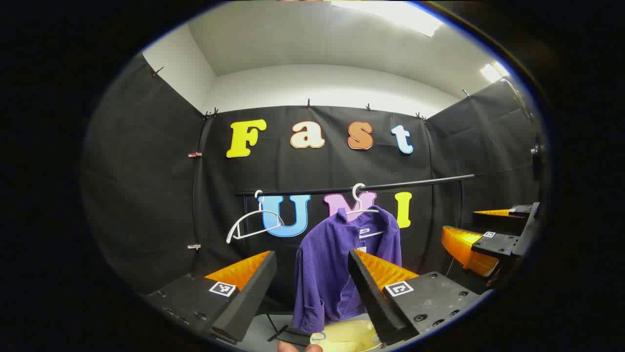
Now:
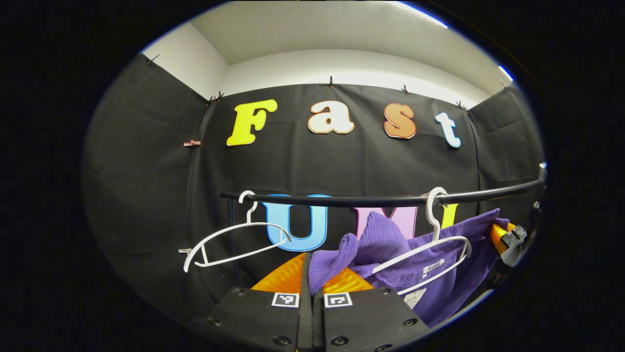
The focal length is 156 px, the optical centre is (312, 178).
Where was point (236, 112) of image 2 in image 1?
[232, 129]
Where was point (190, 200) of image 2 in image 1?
[196, 202]
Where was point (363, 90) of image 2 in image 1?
[333, 110]
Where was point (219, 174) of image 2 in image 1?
[221, 180]
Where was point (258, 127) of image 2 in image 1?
[251, 143]
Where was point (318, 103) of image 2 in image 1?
[298, 124]
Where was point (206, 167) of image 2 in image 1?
[208, 174]
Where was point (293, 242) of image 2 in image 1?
[283, 228]
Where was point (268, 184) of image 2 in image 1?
[262, 187]
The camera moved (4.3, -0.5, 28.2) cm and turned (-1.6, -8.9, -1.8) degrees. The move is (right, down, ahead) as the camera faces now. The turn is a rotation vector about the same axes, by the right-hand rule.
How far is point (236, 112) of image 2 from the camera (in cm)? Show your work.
Same point in image 1: (232, 129)
Lens distortion: too large to triangulate
Depth ≈ 82.8 cm
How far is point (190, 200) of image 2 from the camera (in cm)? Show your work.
Same point in image 1: (196, 202)
Lens distortion: too large to triangulate
Depth ≈ 71.8 cm
